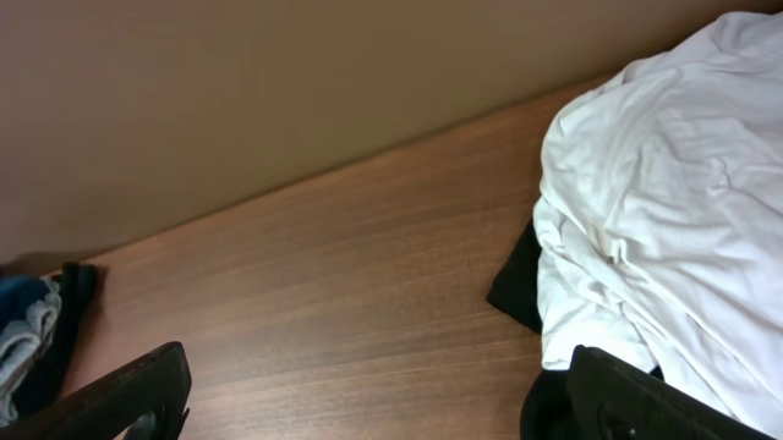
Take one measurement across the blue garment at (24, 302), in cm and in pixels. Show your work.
Actual span: about 5.4 cm
Endpoints: (24, 276), (24, 318)
Span in the image = 318 - 276 = 42 px
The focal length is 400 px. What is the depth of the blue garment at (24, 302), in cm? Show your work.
Distance from the camera = focal length * actual span / span in the image = 400 * 5.4 / 42 = 51.4 cm
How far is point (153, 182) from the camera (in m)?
0.48
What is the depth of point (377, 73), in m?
0.38
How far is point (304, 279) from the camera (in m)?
0.43
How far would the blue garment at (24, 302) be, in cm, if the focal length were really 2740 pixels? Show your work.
Distance from the camera = focal length * actual span / span in the image = 2740 * 5.4 / 42 = 352.3 cm
